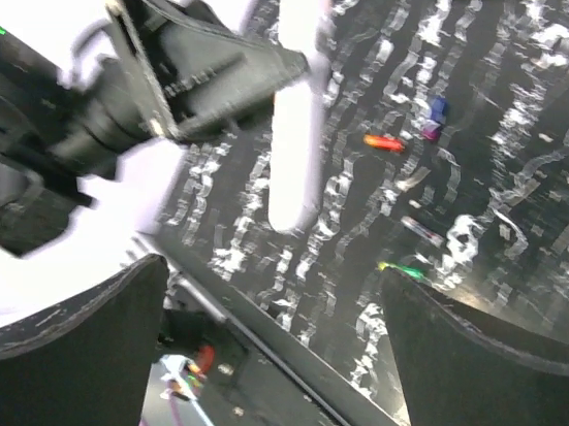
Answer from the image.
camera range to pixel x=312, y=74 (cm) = 22.5
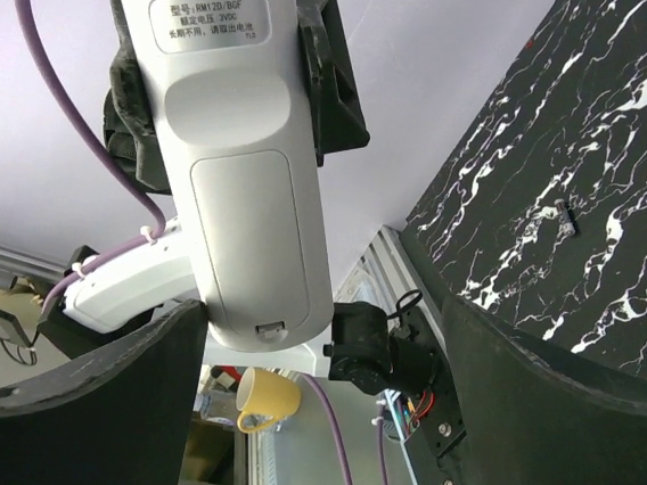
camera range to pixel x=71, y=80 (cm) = 60.8
